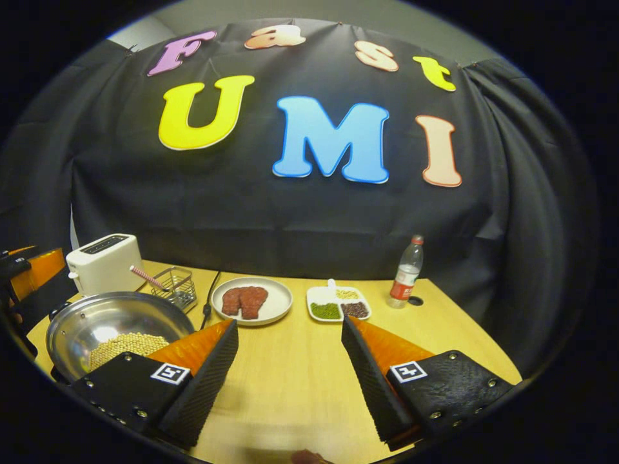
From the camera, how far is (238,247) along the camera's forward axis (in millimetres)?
621

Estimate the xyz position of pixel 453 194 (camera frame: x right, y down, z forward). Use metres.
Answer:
(0.512, -0.149, 0.590)

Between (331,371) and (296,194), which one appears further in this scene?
(296,194)

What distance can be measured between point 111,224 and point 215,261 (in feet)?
1.53

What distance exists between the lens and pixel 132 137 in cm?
46.4

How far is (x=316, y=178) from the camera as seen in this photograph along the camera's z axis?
57.6cm

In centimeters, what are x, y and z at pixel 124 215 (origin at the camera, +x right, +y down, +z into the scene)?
(-68.6, -7.7, 53.8)

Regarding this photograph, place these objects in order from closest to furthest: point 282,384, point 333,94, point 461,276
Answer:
point 282,384 → point 333,94 → point 461,276

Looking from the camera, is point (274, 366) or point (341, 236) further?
point (341, 236)

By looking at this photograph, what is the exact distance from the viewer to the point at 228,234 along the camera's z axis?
60.7 centimetres

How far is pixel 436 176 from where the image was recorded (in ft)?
1.90

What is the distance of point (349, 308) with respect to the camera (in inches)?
19.16

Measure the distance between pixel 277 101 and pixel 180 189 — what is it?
43.8cm

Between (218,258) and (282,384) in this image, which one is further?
(218,258)

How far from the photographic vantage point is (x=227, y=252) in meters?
0.62

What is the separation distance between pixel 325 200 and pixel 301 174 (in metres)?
0.11

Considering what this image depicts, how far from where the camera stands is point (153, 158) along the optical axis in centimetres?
50.7

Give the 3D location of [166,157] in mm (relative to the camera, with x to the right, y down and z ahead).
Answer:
(-458, -283, 513)

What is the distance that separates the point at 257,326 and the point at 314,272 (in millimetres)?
297

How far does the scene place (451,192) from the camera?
23.17 inches

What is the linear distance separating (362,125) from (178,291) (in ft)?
2.40

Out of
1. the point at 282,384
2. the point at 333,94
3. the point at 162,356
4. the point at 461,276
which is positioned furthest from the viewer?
the point at 461,276

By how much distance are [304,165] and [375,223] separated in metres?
0.29
